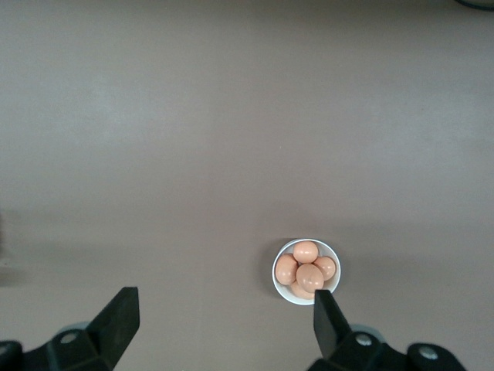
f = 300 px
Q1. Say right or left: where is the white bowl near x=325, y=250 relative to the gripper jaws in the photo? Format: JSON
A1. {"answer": "right"}

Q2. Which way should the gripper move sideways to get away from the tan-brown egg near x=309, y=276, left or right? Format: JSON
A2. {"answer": "left"}

